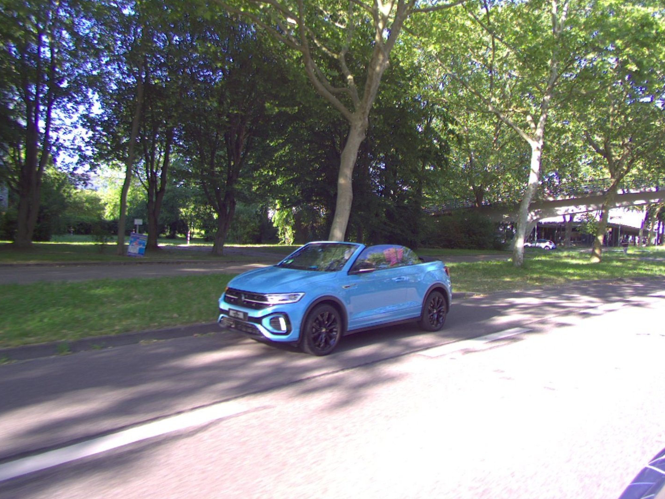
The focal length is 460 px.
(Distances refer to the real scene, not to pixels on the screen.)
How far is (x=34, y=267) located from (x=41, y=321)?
7.12 metres

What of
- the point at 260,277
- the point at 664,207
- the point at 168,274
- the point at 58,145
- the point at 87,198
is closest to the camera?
the point at 260,277

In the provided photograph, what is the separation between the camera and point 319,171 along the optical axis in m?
26.9

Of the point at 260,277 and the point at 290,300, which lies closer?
the point at 290,300

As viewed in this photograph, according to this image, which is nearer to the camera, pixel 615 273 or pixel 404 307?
pixel 404 307

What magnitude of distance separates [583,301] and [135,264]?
1270 centimetres

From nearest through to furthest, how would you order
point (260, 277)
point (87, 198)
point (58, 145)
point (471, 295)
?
point (260, 277) < point (471, 295) < point (58, 145) < point (87, 198)

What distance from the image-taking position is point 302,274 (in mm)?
6239

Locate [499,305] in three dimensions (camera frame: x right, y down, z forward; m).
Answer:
(3.83, 1.24, 11.18)

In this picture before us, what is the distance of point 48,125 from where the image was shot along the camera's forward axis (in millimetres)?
22186

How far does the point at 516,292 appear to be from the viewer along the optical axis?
14078 millimetres

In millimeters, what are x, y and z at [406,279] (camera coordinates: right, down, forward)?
(1136, 438, 7338)

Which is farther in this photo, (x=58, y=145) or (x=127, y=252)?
(x=58, y=145)

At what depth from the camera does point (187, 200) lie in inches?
1977

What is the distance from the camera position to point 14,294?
790 cm

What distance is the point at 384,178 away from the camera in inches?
1104

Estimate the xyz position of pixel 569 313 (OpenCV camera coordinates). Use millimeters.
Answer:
(4919, 1266, 10192)

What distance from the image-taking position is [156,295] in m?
8.68

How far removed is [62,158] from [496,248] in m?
32.0

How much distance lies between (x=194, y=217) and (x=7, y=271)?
33.4 meters

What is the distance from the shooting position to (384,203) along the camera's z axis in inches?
1042

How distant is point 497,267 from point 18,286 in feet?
55.5

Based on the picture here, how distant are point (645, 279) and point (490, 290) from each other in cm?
1008
